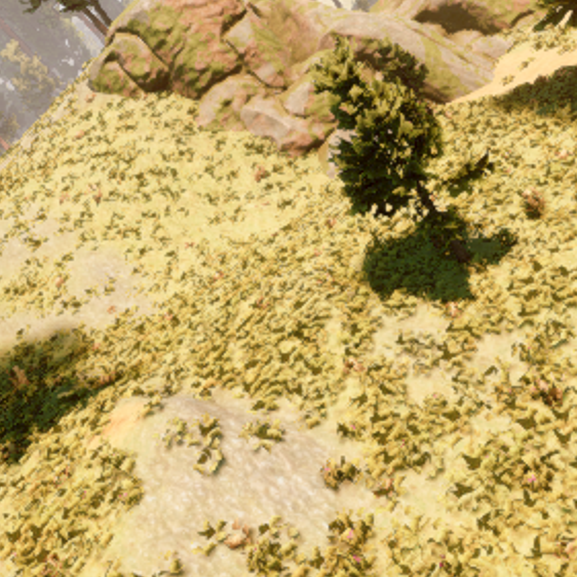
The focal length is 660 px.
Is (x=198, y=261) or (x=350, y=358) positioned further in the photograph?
(x=198, y=261)

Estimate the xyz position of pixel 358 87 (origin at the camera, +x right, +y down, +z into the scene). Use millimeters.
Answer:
(1488, -4313, 13602)

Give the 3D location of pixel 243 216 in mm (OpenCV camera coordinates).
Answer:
(-1752, -2894, 25602)

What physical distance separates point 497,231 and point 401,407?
6.22 meters

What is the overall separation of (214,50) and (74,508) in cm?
2015

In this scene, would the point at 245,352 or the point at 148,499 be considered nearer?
the point at 148,499

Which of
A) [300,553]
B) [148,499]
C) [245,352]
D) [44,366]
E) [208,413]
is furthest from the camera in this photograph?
[44,366]

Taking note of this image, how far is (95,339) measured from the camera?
72.4 ft

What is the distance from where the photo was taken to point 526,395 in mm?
12955

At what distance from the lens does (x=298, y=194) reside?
84.6 feet

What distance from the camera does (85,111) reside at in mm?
29251

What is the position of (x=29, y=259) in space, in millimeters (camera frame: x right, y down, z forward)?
(-9915, -1207, 25577)

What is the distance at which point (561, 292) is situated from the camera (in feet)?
45.9

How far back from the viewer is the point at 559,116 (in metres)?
20.0

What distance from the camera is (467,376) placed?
1359 centimetres

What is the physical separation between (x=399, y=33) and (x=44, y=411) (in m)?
22.3

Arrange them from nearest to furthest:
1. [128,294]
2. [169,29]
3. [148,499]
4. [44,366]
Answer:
[148,499] → [44,366] → [128,294] → [169,29]

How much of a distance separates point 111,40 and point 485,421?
24352 mm

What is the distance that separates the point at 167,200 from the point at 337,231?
8901 mm

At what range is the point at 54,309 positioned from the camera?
78.2 feet

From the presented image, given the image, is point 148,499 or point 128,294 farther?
point 128,294

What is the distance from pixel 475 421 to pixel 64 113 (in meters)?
25.0

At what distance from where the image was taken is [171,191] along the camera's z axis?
26.2 m
